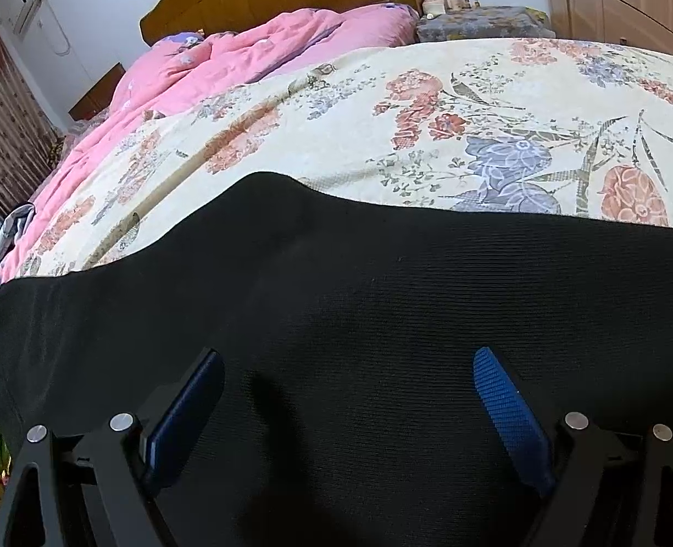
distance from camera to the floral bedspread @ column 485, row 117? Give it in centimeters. 20.8
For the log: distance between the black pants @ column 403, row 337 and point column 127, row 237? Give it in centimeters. 31.6
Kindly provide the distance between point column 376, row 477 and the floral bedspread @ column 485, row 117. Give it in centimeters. 23.1
